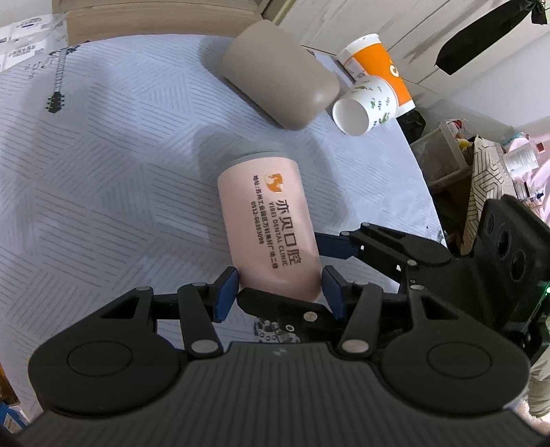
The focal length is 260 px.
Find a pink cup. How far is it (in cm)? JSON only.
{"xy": [265, 224], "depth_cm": 14.7}
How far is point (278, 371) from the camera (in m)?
0.051
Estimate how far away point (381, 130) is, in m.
0.358
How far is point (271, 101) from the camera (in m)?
0.218
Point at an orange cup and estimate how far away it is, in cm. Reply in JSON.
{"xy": [378, 65], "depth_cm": 31.4}
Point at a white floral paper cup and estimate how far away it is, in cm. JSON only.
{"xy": [364, 105], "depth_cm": 26.0}
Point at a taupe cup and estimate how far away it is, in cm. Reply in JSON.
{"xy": [278, 74], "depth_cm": 19.6}
